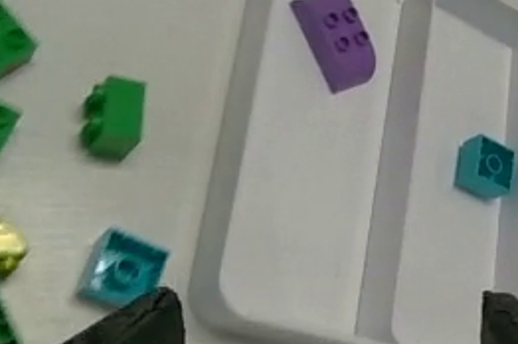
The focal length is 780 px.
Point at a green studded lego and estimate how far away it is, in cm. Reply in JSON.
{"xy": [115, 103], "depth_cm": 37.8}
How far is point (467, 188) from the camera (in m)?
0.530
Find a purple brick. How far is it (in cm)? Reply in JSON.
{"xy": [329, 20], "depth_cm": 47.2}
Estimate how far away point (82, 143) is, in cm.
39.5
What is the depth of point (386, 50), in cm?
52.0
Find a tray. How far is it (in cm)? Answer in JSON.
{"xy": [343, 248], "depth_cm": 46.6}
